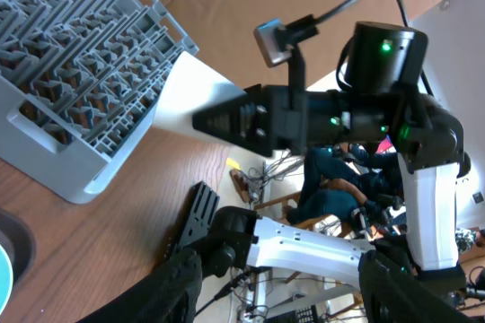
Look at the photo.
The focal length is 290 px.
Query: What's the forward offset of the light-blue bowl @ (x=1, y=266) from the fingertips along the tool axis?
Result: approx. 12.9 cm
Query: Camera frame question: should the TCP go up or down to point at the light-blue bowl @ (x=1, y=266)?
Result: down
